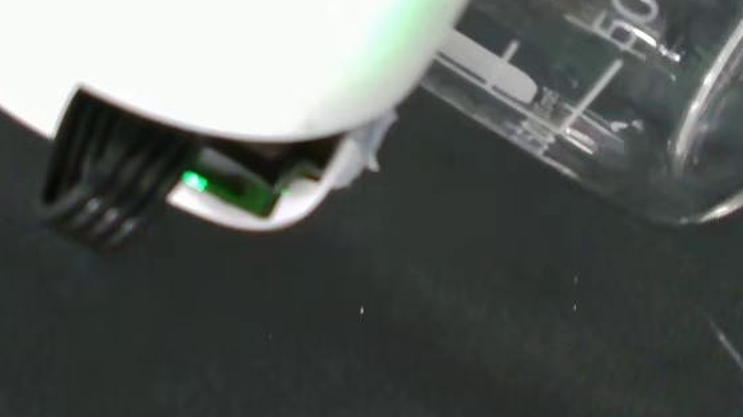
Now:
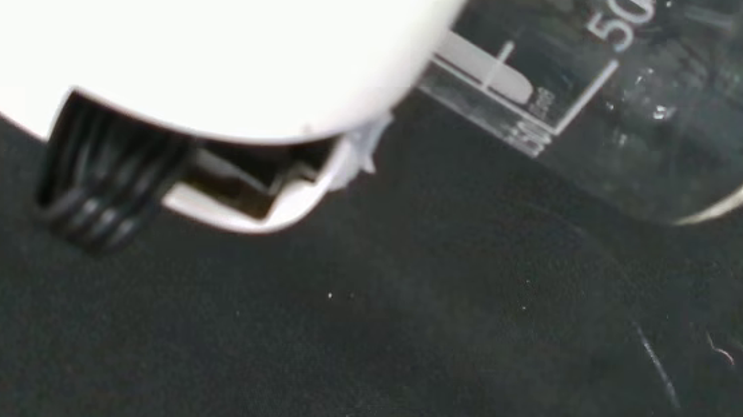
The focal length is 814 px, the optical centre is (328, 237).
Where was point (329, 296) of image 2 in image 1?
[362, 310]
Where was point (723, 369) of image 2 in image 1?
out of view
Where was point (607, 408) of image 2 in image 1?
[681, 409]
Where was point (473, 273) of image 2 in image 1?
[513, 274]
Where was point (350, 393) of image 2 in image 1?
[393, 409]
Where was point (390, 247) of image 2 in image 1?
[422, 256]
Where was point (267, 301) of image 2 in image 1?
[301, 320]
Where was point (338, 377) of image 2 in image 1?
[379, 393]
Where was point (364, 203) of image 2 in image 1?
[391, 214]
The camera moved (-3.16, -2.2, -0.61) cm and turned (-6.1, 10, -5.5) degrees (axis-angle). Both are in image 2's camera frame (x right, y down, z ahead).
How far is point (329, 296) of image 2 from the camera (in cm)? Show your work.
Match in image 1: (362, 310)
Lens distortion: small
With the camera's turn undone = (362, 310) rotated by (6.1, -10, 5.5) degrees = (216, 219)
Disparity in x = 216 − 329 = -113 px
Pixels from centre = 216 − 328 = -112 px
Depth = (focal length × move right − pixels from centre × move ahead) ÷ disparity = (814 × (-3.16) − (-112) × (-0.61)) ÷ (-113) = (-2572.24 − 68.32) ÷ (-113) = -2640.56 ÷ (-113) = 23.4 cm
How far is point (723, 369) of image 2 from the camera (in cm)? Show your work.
Match in image 1: out of view, so can't triangulate
Depth ≈ 24.8 cm
